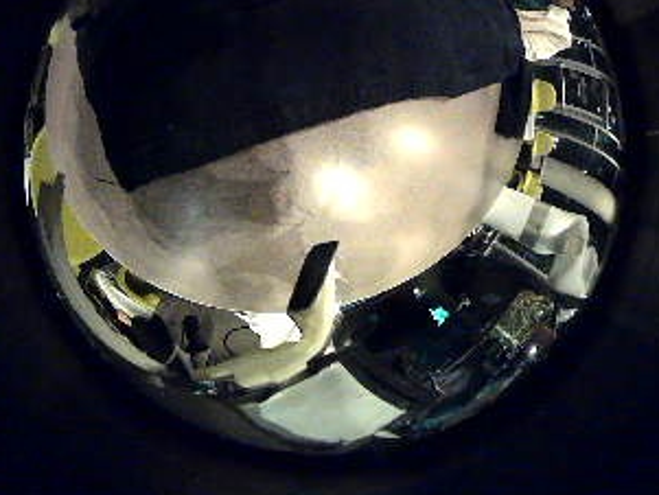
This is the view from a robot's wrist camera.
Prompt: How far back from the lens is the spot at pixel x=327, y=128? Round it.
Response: 6 cm

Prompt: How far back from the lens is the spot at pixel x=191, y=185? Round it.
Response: 6 cm

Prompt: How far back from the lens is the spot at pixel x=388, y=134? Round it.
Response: 7 cm

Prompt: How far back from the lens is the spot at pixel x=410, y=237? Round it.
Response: 13 cm

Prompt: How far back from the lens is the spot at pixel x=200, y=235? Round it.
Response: 8 cm

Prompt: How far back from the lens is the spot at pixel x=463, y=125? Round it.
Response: 8 cm

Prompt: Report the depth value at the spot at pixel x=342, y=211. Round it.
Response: 9 cm

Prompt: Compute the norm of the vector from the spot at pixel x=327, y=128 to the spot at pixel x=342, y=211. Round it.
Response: 5 cm

